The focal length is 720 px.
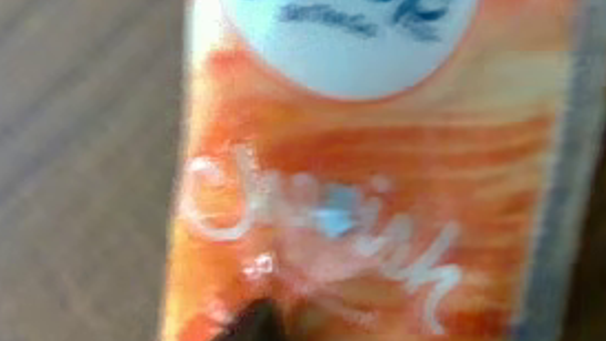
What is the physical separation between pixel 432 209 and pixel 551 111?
0.02 m

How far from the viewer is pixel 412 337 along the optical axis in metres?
0.08

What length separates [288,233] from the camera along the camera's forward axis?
8.5 centimetres

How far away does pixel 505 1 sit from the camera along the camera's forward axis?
0.230 feet

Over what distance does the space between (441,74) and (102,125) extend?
86 mm

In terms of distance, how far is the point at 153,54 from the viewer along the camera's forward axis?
13.6cm

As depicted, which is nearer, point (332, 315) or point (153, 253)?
point (332, 315)

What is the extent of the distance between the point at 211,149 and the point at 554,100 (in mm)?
41

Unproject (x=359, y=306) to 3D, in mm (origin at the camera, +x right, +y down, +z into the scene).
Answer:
(7, 15, 82)

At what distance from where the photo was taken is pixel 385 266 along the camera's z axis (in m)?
0.08

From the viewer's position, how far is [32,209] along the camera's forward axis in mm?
154

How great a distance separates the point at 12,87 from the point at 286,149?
9.1 cm

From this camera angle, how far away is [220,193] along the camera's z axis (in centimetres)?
8.9

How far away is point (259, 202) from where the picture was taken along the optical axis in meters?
0.09

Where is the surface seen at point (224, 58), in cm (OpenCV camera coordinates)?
(-0.9, -1.3, 8.6)

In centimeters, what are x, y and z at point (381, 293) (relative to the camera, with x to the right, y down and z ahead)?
(0.9, 1.3, 8.0)

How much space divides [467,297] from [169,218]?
0.07 m

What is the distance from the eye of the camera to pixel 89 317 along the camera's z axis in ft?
0.49

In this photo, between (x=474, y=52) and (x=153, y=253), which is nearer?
(x=474, y=52)
